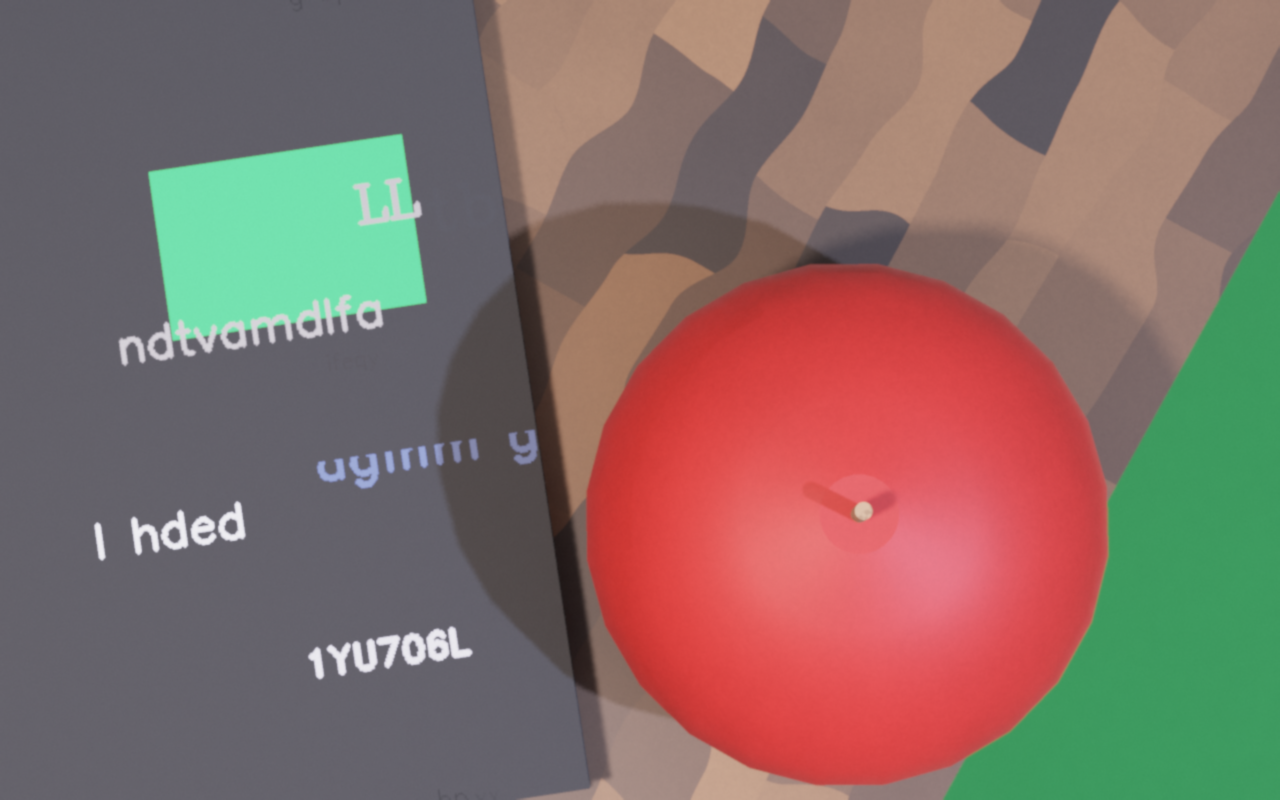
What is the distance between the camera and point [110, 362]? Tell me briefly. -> Approximately 61.1 centimetres.
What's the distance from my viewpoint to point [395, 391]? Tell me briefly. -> Estimated at 61.1 centimetres.
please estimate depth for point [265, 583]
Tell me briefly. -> I'd estimate 60.8 centimetres.
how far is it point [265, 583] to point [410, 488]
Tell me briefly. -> My estimate is 2.7 centimetres.
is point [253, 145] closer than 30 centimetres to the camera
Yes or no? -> No
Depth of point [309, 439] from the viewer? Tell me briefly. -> I'd say 61.0 centimetres.
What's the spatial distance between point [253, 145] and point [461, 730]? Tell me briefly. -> approx 9.9 centimetres
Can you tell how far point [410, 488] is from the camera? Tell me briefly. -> The depth is 61.0 centimetres.
